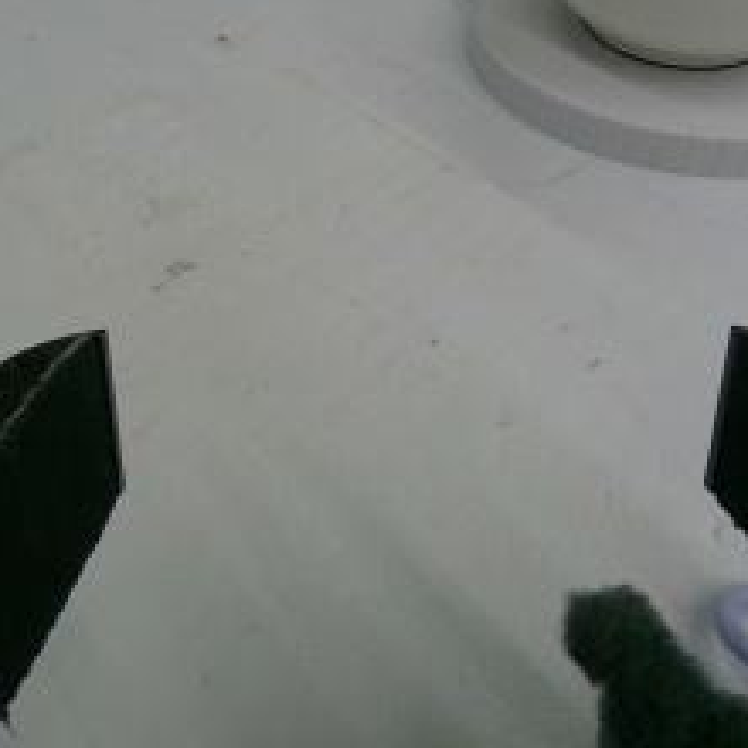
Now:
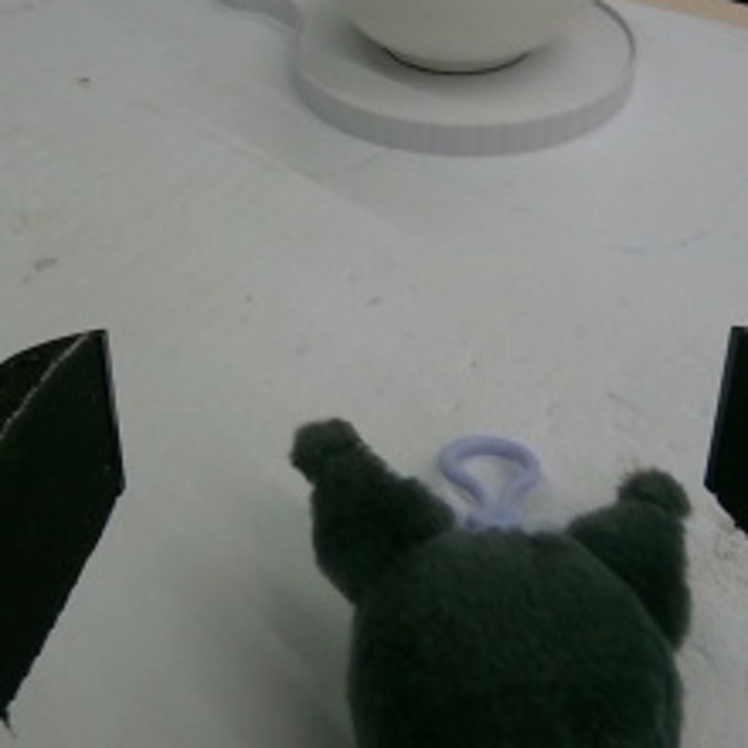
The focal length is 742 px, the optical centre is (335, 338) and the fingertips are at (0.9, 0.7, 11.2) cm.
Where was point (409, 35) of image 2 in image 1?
[625, 13]
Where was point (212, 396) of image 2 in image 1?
[393, 474]
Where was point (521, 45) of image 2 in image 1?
out of view
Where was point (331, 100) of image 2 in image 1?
[524, 87]
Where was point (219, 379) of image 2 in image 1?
[400, 450]
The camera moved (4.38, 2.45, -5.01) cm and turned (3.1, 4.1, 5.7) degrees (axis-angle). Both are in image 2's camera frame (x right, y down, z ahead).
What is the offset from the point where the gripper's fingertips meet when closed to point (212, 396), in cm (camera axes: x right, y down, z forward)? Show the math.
Same point in image 1: (393, 474)
Lens distortion: small
With the camera's turn undone = (393, 474) rotated by (-3.1, -4.1, -5.7) degrees = (356, 511)
Shift in x = 356 - 212 = 144 px
Pixels from centre = 356 - 335 = 21 px
Depth = (focal length * move right - pixels from centre * move ahead) / shift = (742 * 4.38 - 21 * (-5.01)) / 144 = (3249.96 - (-105.21)) / 144 = 3355.17 / 144 = 23.3 cm
Right of the camera = (x - centre x) * depth / focal length = (212 - 335) * 23.3 / 742 = -3.9 cm
Down from the camera = (y - centre y) * depth / focal length = (396 - 338) * 23.3 / 742 = 1.8 cm
Offset = (right, down, depth) - fingertips = (-3.9, 1.8, 23.3) - (0.9, 0.7, 11.2) = (-4.8, 1.1, 12.1) cm
Between the fingers? no
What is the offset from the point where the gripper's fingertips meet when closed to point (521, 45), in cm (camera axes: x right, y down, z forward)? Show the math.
Same point in image 1: out of view, so can't triangulate
Depth by eye: about 31.6 cm
Right of the camera = (x - centre x) * depth / focal length = (521 - 335) * 31.6 / 742 = 7.9 cm
Down from the camera = (y - centre y) * depth / focal length = (45 - 338) * 31.6 / 742 = -12.5 cm
Offset = (right, down, depth) - fingertips = (7.9, -12.5, 31.6) - (0.9, 0.7, 11.2) = (7.0, -13.2, 20.4) cm
Between the fingers? no
